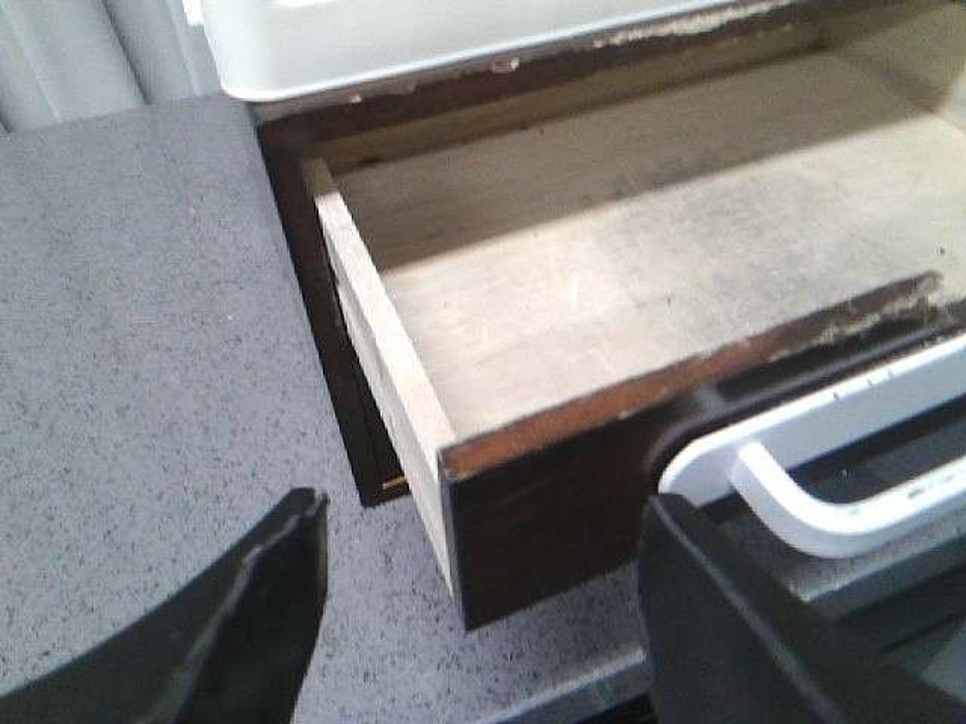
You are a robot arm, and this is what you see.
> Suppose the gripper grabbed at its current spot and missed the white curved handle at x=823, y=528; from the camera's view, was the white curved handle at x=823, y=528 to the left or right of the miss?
right
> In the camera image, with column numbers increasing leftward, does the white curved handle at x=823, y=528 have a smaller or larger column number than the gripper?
smaller
